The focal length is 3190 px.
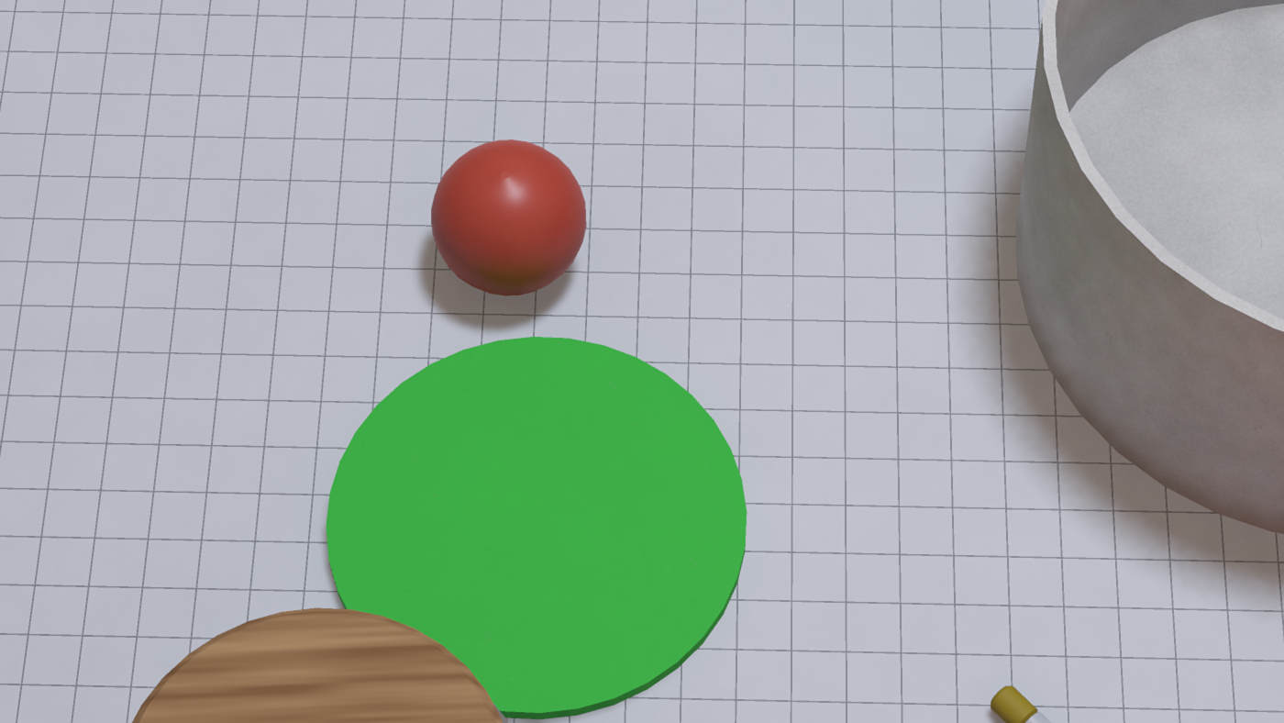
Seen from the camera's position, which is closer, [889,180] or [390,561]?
[390,561]

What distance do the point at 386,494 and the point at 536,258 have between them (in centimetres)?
7.0

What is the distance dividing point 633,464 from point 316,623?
167mm

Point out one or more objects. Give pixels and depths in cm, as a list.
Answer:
- ball (508, 217): 79.6 cm

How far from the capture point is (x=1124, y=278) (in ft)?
2.432

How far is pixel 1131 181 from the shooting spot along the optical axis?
33.03 inches

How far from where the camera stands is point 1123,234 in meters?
0.728

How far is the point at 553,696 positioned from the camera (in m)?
0.768

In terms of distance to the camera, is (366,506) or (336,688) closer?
(336,688)

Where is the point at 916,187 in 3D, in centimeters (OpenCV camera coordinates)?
(7.3, -4.6, 84.3)

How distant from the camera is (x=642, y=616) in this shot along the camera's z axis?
77.8 centimetres

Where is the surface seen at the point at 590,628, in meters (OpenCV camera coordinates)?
(-0.013, 0.065, 0.776)

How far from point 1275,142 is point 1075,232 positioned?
0.376ft

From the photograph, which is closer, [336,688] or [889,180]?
[336,688]

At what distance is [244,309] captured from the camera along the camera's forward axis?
0.827 metres

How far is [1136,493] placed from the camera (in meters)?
0.798

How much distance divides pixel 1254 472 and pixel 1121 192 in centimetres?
10.0

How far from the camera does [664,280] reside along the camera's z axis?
32.68 inches
